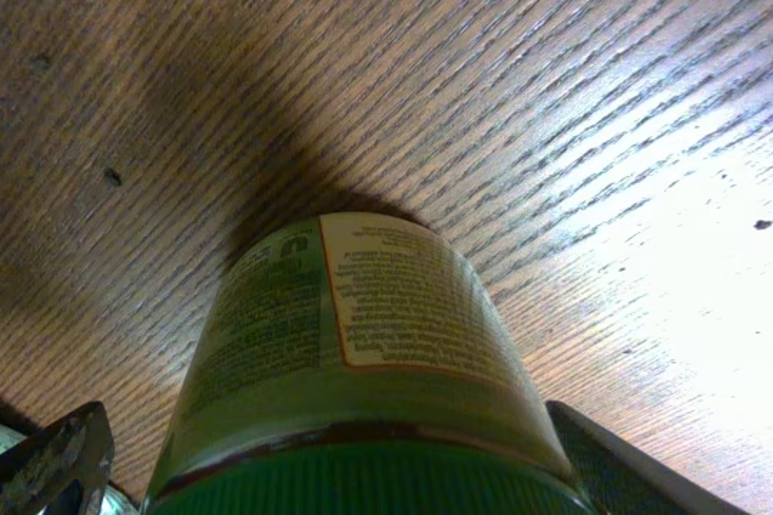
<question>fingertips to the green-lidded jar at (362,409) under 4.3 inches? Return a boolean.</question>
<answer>true</answer>
